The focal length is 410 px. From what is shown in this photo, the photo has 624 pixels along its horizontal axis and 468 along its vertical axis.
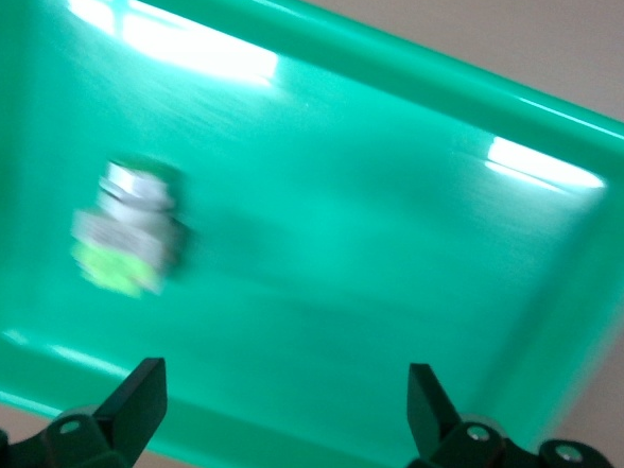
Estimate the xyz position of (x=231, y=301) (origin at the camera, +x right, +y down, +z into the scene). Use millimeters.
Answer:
(-46, 39, 235)

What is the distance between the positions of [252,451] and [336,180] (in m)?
0.172

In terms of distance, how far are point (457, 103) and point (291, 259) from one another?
0.115m

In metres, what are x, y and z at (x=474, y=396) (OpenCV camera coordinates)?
(0.098, 0.098, 0.248)

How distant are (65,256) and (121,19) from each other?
13.1cm

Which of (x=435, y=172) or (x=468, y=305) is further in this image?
(x=468, y=305)

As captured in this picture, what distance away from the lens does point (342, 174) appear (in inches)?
8.27

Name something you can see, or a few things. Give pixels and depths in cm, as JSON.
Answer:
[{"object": "tray", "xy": [395, 184], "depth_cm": 21.1}, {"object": "whitish green button", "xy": [124, 237], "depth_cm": 19.5}]

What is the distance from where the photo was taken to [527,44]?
0.620ft

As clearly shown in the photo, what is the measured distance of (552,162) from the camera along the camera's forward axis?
20.4 cm

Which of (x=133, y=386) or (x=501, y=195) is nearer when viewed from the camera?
(x=133, y=386)

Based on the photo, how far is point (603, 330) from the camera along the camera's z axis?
0.666ft

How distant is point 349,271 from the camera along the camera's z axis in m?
0.226

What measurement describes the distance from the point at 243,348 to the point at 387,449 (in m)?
0.115

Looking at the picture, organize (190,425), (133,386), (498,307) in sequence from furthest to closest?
(190,425) > (498,307) > (133,386)

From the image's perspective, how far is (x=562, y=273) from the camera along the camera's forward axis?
0.220 metres

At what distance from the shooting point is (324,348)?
242 millimetres

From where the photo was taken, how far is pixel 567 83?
0.635 ft
